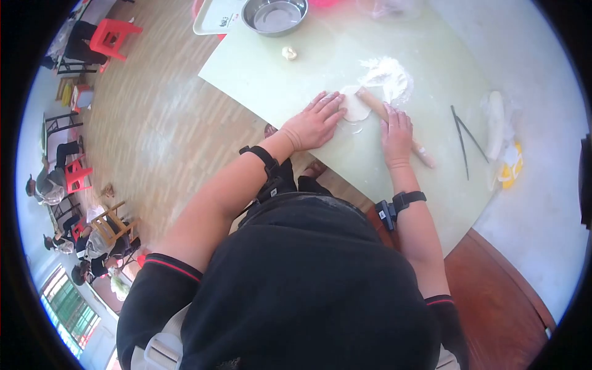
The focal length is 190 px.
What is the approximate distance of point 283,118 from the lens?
1.314ft

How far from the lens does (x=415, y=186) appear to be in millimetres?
350

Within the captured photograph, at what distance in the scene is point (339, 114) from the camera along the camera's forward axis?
0.377 meters

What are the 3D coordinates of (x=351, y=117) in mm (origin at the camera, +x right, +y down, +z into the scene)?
(102, -145, 404)

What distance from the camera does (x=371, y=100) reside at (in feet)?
1.219

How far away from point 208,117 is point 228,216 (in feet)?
3.285

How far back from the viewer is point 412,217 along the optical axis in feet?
1.016

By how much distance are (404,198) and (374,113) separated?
0.675 feet

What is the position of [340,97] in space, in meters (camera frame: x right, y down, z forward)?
(0.075, -0.182, 0.379)

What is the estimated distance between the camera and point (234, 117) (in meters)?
1.032

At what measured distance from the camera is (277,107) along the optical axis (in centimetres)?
39.5

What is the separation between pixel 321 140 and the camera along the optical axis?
39.1cm

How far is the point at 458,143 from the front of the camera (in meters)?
0.425

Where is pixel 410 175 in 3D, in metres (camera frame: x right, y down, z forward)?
(0.222, -0.013, 0.359)

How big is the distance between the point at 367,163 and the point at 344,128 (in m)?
0.101
